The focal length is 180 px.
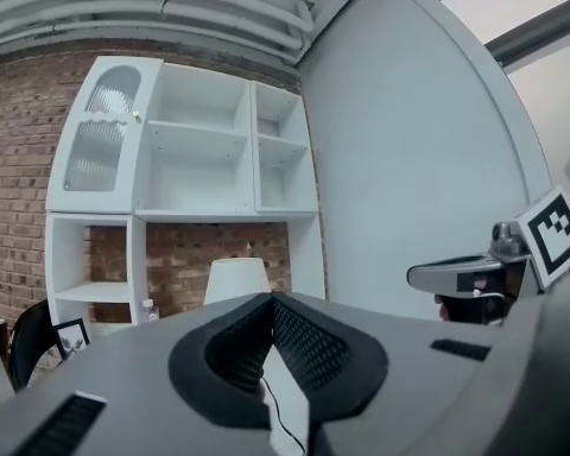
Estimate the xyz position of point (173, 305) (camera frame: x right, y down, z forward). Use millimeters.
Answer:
(-489, 369, 707)

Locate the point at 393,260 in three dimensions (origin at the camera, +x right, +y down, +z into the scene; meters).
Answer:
(0.519, 0.166, 0.812)

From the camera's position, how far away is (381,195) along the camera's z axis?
0.84m

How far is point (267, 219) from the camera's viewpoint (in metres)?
0.76

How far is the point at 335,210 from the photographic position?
1.11 metres

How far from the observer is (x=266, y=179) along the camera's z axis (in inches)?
36.44

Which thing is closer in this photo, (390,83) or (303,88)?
(390,83)

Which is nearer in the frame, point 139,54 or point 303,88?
point 139,54

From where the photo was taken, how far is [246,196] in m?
0.67

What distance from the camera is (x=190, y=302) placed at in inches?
29.46

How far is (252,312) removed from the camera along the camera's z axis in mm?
89

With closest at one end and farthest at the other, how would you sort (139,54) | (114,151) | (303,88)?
(114,151)
(139,54)
(303,88)

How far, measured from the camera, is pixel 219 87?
638mm

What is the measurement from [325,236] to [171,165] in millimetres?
992

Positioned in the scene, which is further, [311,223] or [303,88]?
[303,88]

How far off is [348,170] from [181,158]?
2.960 feet

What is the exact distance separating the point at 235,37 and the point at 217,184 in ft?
3.52

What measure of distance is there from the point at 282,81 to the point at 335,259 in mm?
1392

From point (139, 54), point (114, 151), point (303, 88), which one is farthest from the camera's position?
point (303, 88)

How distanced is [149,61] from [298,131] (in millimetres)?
750

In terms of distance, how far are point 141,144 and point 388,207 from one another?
1057 millimetres

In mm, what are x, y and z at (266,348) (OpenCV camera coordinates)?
(-10, 75, 103)

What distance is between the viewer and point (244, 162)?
67.9cm
